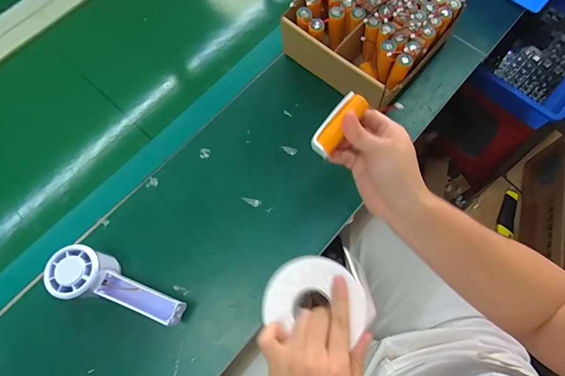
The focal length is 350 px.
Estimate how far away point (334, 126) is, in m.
0.351
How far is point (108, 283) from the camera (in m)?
0.380
